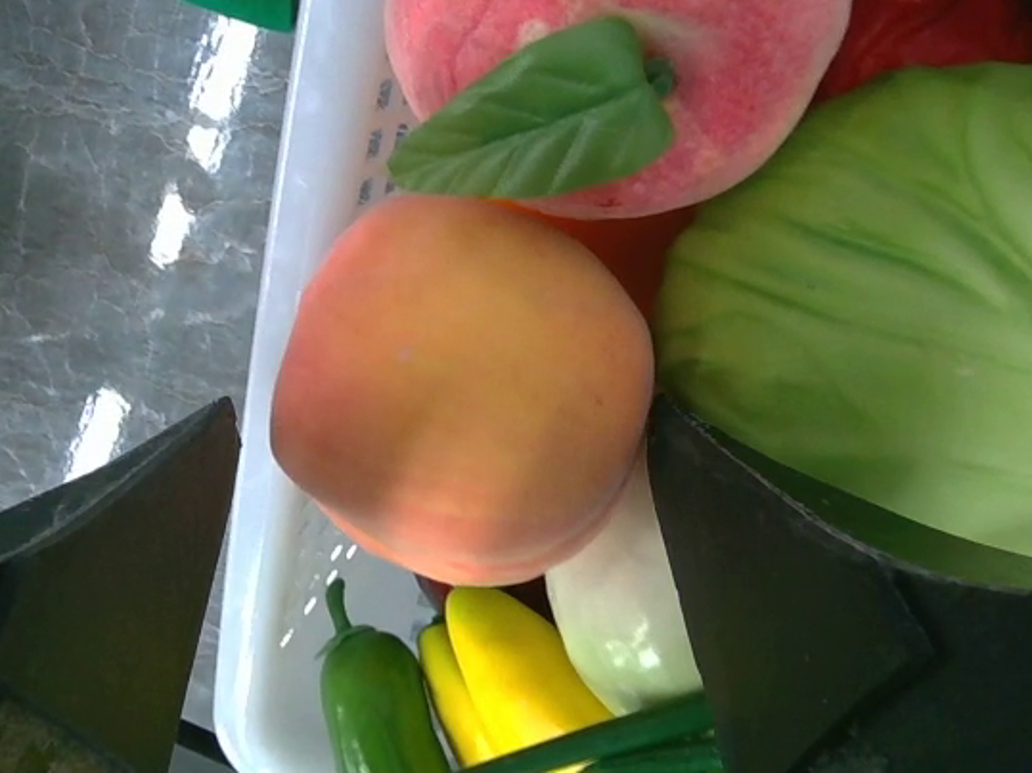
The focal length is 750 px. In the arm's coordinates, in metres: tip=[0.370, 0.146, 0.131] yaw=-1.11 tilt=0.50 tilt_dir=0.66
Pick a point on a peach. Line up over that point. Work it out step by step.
Peach: at (464, 391)
Spot straight below the gripper: (440, 420)
Offset right in the picture ≈ 0.006 m
Offset up in the picture ≈ 0.018 m
Picture right, in the arm's axes = (cos(yaw), sin(yaw)) = (cos(-1.11), sin(-1.11)) = (0.445, -0.896)
Picture up, in the arm's axes = (-sin(yaw), cos(yaw)) = (0.896, 0.445)
Move = offset right × picture right + offset up × picture up = 0.006 × (0.445, -0.896) + 0.018 × (0.896, 0.445) = (0.019, 0.003) m
Target = tip + move = (0.370, 0.146) + (0.019, 0.003) = (0.389, 0.149) m
Length of the move = √(0.019² + 0.003²) = 0.019 m
Lined up to begin with (within 0.02 m)? 0.019 < 0.02, so yes
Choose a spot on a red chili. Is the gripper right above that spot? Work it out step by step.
Red chili: at (933, 2)
Spot straight below the gripper: (440, 420)
Offset right in the picture ≈ 0.094 m
Offset up in the picture ≈ 0.077 m
Picture right, in the arm's axes = (cos(yaw), sin(yaw)) = (cos(-1.11), sin(-1.11)) = (0.445, -0.896)
Picture up, in the arm's axes = (-sin(yaw), cos(yaw)) = (0.896, 0.445)
Move = offset right × picture right + offset up × picture up = 0.094 × (0.445, -0.896) + 0.077 × (0.896, 0.445) = (0.111, -0.050) m
Target = tip + move = (0.370, 0.146) + (0.111, -0.050) = (0.481, 0.096) m
Length of the move = √(0.111² + (-0.050)²) = 0.122 m
Lined up (within 0.02 m)? 0.122 ≥ 0.02, so no
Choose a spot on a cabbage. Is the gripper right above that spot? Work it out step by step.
Cabbage: at (860, 322)
Spot straight below the gripper: (440, 420)
Offset right in the picture ≈ 0.067 m
Offset up in the picture ≈ 0.030 m
Picture right, in the arm's axes = (cos(yaw), sin(yaw)) = (cos(-1.11), sin(-1.11)) = (0.445, -0.896)
Picture up, in the arm's axes = (-sin(yaw), cos(yaw)) = (0.896, 0.445)
Move = offset right × picture right + offset up × picture up = 0.067 × (0.445, -0.896) + 0.030 × (0.896, 0.445) = (0.057, -0.047) m
Target = tip + move = (0.370, 0.146) + (0.057, -0.047) = (0.427, 0.099) m
Length of the move = √(0.057² + (-0.047)²) = 0.074 m
Lined up (within 0.02 m)? 0.074 ≥ 0.02, so no
